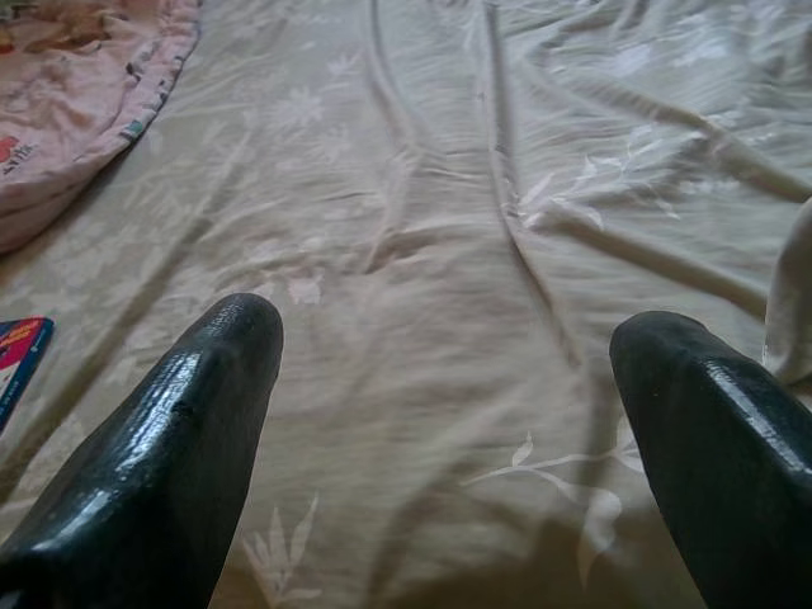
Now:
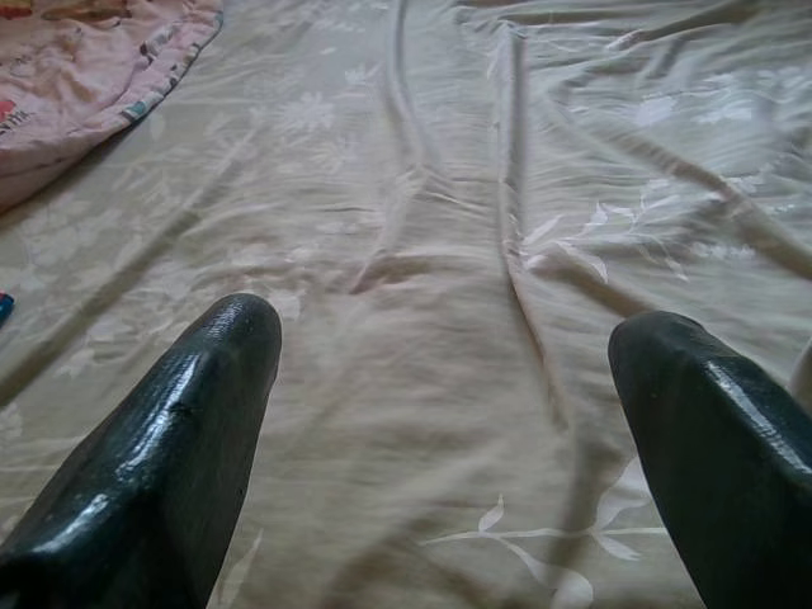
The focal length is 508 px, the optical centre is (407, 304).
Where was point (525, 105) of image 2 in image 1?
[506, 73]
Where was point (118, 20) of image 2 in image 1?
[99, 44]
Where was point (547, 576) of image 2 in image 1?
[578, 495]
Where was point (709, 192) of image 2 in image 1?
[691, 131]
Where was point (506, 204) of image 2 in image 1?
[500, 170]
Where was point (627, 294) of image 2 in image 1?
[623, 238]
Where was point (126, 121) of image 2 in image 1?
[125, 141]
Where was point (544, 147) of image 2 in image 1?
[529, 111]
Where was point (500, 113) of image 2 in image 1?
[482, 83]
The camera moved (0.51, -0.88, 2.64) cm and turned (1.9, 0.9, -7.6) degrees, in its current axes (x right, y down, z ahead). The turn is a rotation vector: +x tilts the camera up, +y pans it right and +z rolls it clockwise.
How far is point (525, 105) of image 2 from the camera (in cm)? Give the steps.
Same point in image 1: (506, 73)
Lens distortion: small
With the camera's turn undone = (506, 73) rotated by (-1.9, -0.9, 7.6) degrees = (524, 108)
Shift in y = 108 - 105 = 3 px, too small to triangulate
Depth ≈ 54.4 cm
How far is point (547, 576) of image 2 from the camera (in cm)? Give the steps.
Same point in image 1: (578, 495)
Lens distortion: small
With the camera's turn undone = (578, 495) rotated by (-1.9, -0.9, 7.6) degrees = (543, 534)
Shift in y = 534 - 576 = -42 px
Pixels from centre = 534 - 304 = 230 px
Depth = (focal length · move down - pixels from centre · move ahead) / shift = (508 · (-0.88) - 230 · 2.64) / (-42) = (-447.04 - 607.2) / (-42) = -1054.24 / (-42) = 25.1 cm
